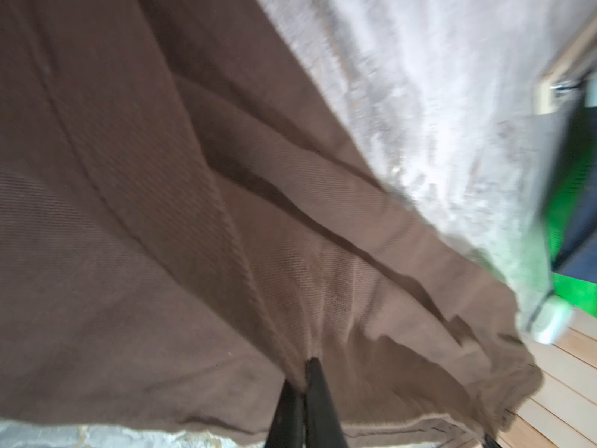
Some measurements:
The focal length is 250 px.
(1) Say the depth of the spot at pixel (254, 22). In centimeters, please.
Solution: It's about 12.8 centimeters away.
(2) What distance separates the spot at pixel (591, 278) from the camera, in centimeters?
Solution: Its depth is about 30.5 centimeters.
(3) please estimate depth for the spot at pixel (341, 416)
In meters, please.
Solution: It's roughly 0.225 meters from the lens.
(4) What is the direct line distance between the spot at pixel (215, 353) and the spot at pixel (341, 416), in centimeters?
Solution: Close to 14.1 centimeters.
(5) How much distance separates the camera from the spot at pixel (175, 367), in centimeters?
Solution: It's roughly 15.4 centimeters from the lens.
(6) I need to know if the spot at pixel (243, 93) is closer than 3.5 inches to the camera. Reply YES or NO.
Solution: NO
